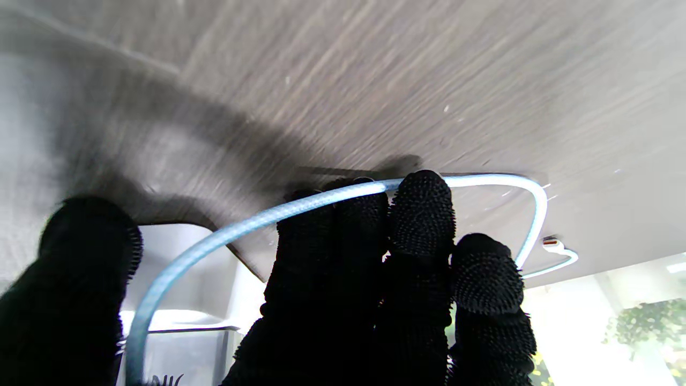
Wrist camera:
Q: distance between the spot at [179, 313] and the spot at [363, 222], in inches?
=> 2.7 in
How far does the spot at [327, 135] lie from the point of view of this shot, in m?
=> 0.072 m
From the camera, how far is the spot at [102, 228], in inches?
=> 3.3 in
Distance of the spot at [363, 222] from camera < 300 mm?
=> yep
